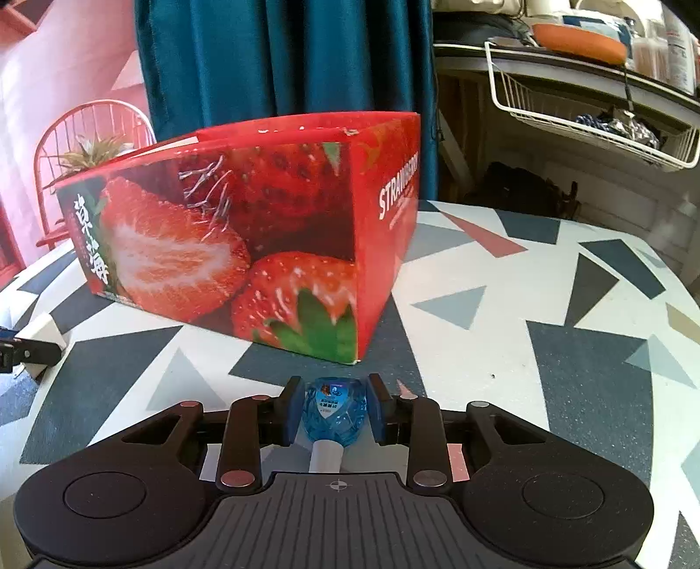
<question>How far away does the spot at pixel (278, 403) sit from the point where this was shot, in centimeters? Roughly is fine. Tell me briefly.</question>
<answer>From the viewpoint of this photo, the spot at pixel (278, 403) is 10 cm away.</answer>
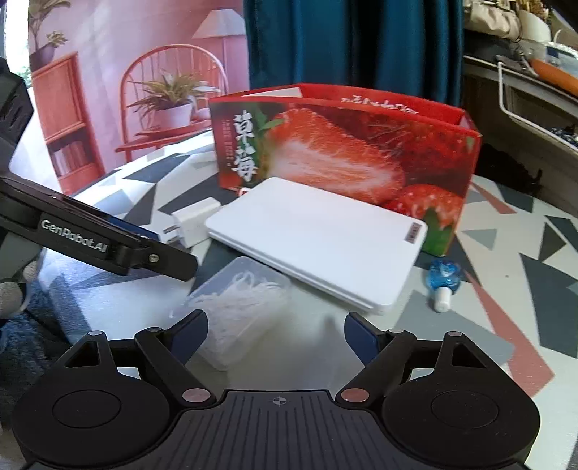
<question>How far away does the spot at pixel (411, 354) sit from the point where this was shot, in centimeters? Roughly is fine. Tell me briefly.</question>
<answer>From the viewpoint of this photo, the spot at pixel (411, 354) is 8 cm away.</answer>
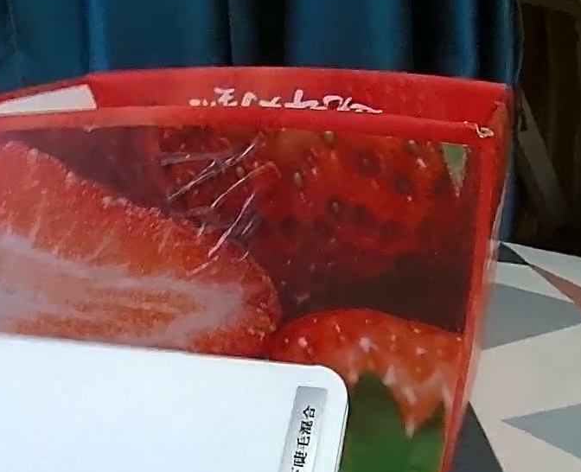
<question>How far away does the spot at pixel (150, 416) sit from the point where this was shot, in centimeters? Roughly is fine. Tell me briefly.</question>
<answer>From the viewpoint of this photo, the spot at pixel (150, 416) is 15 cm away.</answer>
